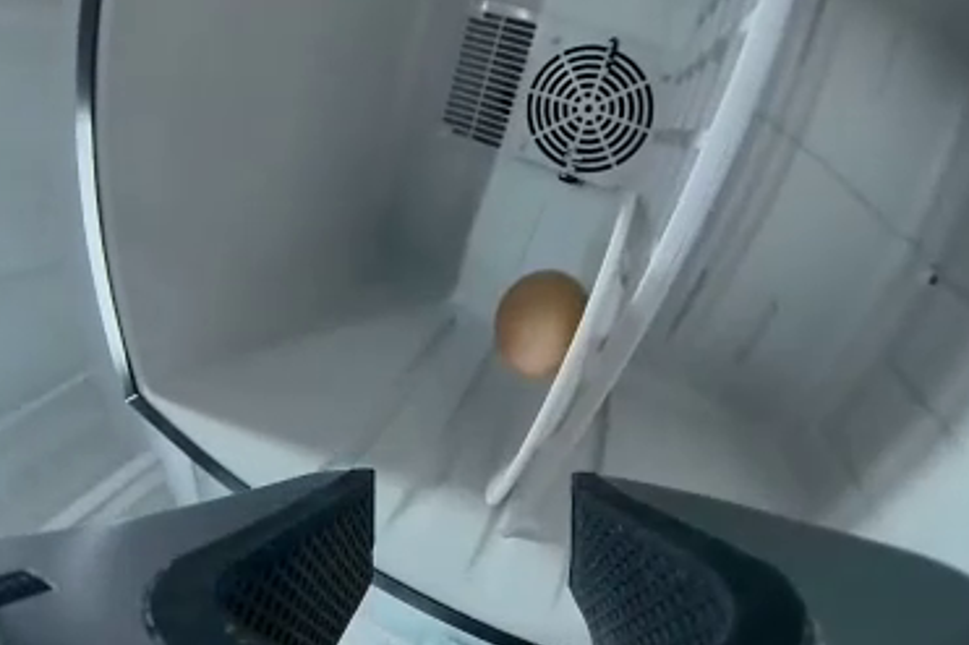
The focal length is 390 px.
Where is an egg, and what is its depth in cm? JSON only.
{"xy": [539, 322], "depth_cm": 15.6}
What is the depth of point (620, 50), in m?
0.215
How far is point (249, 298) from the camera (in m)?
0.219
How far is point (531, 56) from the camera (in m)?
0.236
